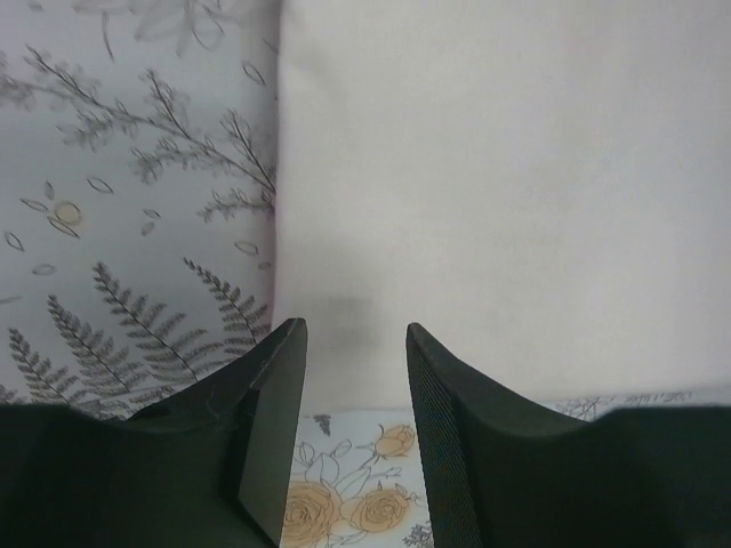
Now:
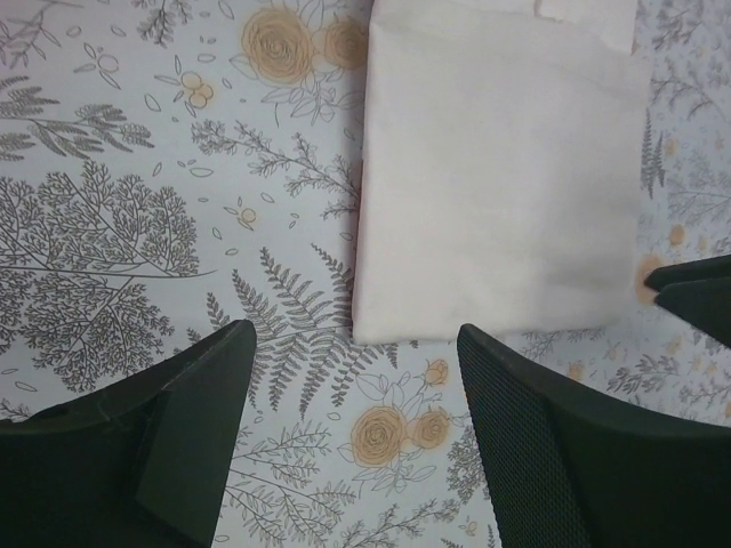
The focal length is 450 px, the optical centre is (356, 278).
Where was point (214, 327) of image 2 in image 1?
[26, 375]
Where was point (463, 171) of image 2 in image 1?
[466, 146]
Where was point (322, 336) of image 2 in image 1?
hidden
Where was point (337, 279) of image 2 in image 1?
[230, 312]
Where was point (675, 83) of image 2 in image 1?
out of view
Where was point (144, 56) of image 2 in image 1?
out of view
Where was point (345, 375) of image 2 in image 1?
hidden
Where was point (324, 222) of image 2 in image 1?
[207, 223]
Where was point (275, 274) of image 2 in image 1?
[123, 304]
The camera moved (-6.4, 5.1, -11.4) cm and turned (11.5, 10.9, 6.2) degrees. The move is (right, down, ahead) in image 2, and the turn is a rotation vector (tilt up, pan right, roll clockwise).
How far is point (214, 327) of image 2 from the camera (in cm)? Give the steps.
Same point in image 1: (26, 375)
Lens distortion: small
Corrected for the turn = (26, 375) rotated by (-11.5, -10.9, -6.2) degrees = (-146, 558)
Disparity in x = -146 − 214 = -360 px
Pixels from centre = -146 − 356 = -502 px
Depth = (focal length × move right − pixels from centre × move ahead) ÷ disparity = (450 × (-6.4) − (-502) × (-11.4)) ÷ (-360) = (-2880 − 5722.8) ÷ (-360) = -8602.8 ÷ (-360) = 23.9 cm
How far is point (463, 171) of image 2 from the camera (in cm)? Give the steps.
Same point in image 1: (466, 146)
Lens distortion: small
Corrected for the turn = (466, 146) rotated by (-11.5, -10.9, -6.2) degrees = (367, 236)
Disparity in x = 367 − 463 = -96 px
Pixels from centre = 367 − 356 = 11 px
Depth = (focal length × move right − pixels from centre × move ahead) ÷ disparity = (450 × (-6.4) − 11 × (-11.4)) ÷ (-96) = (-2880 − (-125.4)) ÷ (-96) = -2754.6 ÷ (-96) = 28.7 cm
